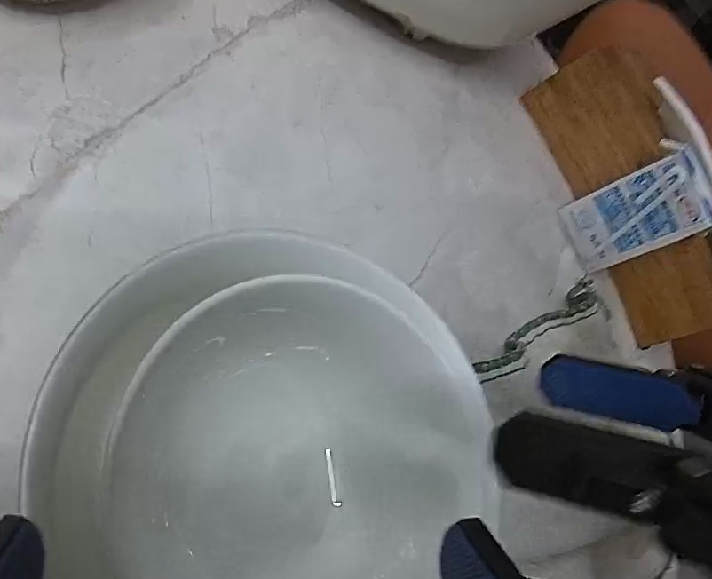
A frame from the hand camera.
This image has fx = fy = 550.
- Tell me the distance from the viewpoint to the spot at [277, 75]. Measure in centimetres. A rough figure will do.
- Roughly 31 cm.
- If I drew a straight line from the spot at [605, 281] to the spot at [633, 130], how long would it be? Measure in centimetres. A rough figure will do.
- Approximately 13 cm.
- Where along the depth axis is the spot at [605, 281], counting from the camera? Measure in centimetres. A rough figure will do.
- Roughly 46 cm.
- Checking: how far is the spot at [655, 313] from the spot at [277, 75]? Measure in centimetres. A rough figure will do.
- Best guess: 37 cm.
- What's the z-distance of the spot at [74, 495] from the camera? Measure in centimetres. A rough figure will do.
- Roughly 14 cm from the viewpoint.
